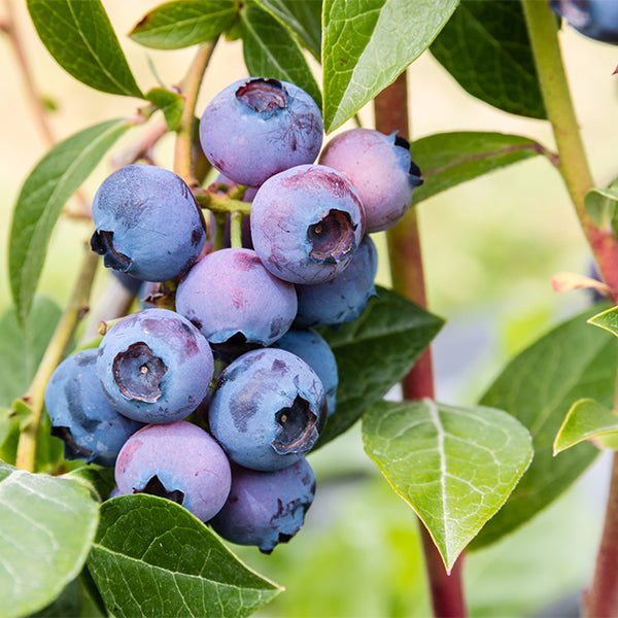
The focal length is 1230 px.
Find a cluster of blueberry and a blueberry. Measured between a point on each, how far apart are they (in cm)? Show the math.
Cluster of blueberry: pixel (235, 313), depth ~ 15.1 cm
Blueberry: pixel (260, 130), depth ~ 15.4 cm
Offset across the image ~ 2.3 cm
Depth offset = 15.4 - 15.1 = 0.3 cm
Distance = sqrt(offset across the image**2 + depth offset**2) = sqrt(2.3**2 + 0.3**2) = 2.3 cm
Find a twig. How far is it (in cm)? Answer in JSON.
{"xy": [54, 358], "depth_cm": 17.0}
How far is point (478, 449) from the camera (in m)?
0.169
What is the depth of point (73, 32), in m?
0.172
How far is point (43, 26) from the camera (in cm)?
17.1
